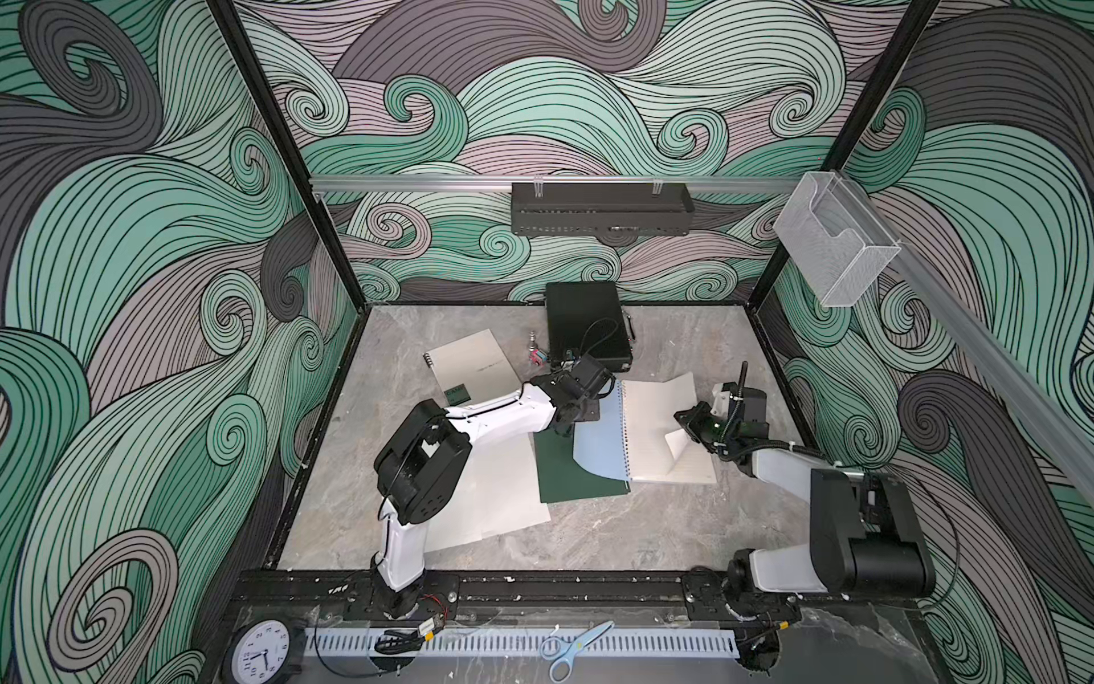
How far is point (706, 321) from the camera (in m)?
1.200
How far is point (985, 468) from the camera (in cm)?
63.2
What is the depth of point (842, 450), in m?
0.928
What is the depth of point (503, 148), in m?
0.927
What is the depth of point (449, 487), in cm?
50.4
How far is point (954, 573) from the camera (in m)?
0.681
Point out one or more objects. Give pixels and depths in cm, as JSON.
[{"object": "black case", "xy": [575, 309], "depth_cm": 116.6}]
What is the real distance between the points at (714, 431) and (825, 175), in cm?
62.7
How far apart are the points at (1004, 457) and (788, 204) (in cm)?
60.7
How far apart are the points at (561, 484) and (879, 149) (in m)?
0.939
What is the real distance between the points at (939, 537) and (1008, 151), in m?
0.620
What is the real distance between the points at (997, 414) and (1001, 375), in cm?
7.7
